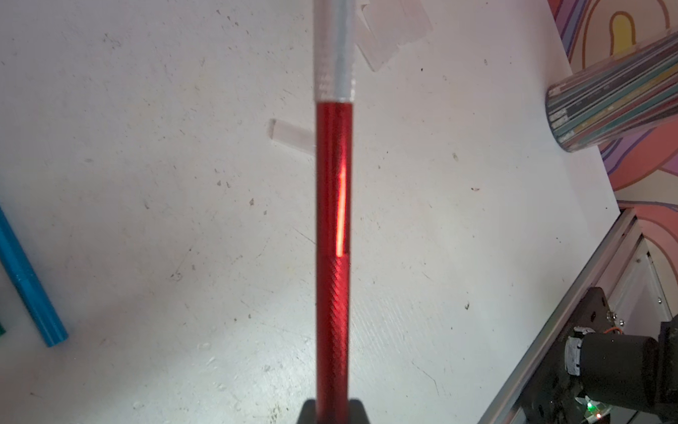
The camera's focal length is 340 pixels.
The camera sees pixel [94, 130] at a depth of 15.5 cm.
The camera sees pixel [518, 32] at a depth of 41.0 cm.
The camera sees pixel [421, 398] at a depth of 23.4 cm.
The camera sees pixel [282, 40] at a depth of 22.4 cm.
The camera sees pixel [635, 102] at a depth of 35.7 cm.
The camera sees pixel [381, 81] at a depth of 26.9 cm.
